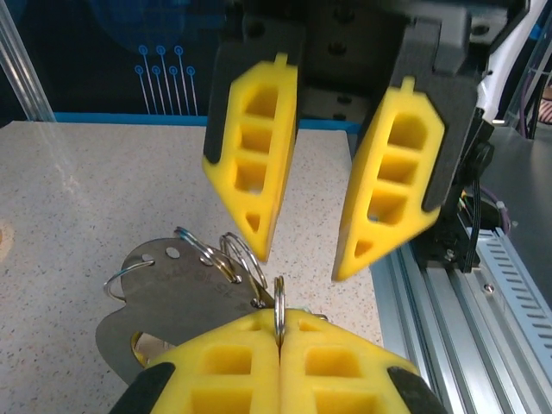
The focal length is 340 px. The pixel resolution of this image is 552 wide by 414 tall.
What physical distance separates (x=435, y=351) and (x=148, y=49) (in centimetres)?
70.1

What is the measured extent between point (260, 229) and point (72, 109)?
33.07 inches

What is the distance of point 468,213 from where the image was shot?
44.8cm

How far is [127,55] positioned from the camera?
2.224 ft

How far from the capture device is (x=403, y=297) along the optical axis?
1.161 ft

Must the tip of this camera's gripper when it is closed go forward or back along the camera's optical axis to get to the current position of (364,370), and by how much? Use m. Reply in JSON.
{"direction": "back", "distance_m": 0.030}

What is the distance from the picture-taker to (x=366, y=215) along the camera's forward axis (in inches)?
4.05

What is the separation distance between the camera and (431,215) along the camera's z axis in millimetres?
102

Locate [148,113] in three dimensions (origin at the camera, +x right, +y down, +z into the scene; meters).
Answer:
(-0.286, -0.209, 0.752)

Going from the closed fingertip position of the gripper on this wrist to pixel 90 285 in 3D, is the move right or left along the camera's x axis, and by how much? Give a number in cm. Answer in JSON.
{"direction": "left", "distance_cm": 20.6}

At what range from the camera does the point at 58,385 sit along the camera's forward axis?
0.931 feet

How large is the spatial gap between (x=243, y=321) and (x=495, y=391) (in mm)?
300

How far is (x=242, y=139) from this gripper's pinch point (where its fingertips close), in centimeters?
6.0

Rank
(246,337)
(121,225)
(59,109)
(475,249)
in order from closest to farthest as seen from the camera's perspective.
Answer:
(246,337), (475,249), (121,225), (59,109)

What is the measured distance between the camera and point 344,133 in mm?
648

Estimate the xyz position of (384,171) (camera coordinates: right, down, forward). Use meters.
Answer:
(0.035, -0.011, 0.107)

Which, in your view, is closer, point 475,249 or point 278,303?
point 278,303

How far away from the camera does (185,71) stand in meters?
0.685

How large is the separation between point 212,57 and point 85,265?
46.5cm

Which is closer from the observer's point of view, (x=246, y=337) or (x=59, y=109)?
(x=246, y=337)

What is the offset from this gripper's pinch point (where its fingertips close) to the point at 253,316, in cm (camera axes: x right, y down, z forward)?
(-0.7, -0.7, -0.8)

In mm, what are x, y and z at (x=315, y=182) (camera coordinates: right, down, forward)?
(60, -37, 518)

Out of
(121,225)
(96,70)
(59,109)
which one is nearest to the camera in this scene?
(121,225)

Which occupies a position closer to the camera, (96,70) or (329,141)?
(329,141)

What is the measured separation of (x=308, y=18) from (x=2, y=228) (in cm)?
51.1

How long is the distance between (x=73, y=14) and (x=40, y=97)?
207mm

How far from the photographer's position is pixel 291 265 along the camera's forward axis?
1.270 ft
